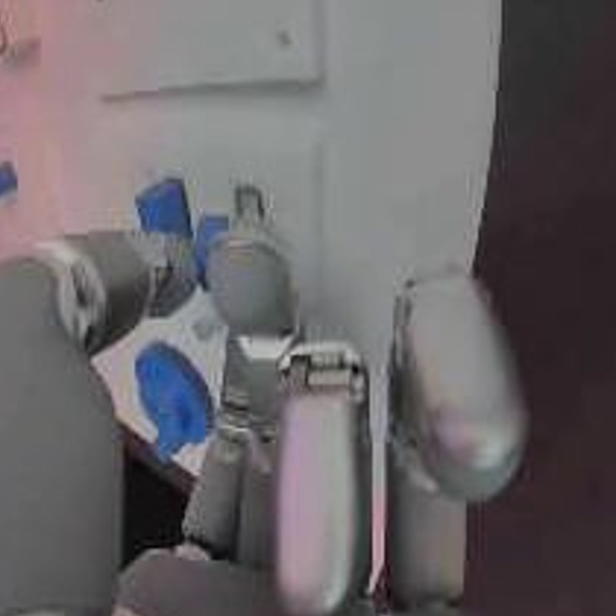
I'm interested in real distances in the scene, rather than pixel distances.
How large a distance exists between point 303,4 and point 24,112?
7.24 inches

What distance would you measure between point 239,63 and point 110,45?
0.205 ft

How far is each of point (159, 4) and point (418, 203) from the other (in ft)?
0.340

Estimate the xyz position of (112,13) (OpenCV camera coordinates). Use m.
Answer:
(-0.070, -0.096, 0.128)

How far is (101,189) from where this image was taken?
0.182 meters

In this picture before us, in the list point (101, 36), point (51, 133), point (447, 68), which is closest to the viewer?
point (447, 68)

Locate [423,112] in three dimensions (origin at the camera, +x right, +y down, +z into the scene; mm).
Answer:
(36, -45, 115)

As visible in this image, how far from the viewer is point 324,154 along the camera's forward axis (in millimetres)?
133

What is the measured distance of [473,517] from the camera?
0.172m

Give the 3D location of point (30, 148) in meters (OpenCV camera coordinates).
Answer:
(-0.164, -0.083, 0.195)

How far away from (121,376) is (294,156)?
0.712 feet

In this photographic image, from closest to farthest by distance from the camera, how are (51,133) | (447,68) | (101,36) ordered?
(447,68) → (101,36) → (51,133)

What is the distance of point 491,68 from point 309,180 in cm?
6.4

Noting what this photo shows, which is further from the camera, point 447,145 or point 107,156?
point 107,156

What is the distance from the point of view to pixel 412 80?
0.112m

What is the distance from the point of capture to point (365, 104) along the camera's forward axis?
120mm

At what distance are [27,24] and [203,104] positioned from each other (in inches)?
4.43

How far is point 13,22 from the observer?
0.462 feet

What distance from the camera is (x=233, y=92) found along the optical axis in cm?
13.4

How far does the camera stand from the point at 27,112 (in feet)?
0.600

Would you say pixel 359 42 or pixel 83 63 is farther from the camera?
pixel 83 63

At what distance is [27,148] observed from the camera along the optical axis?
7.73 inches
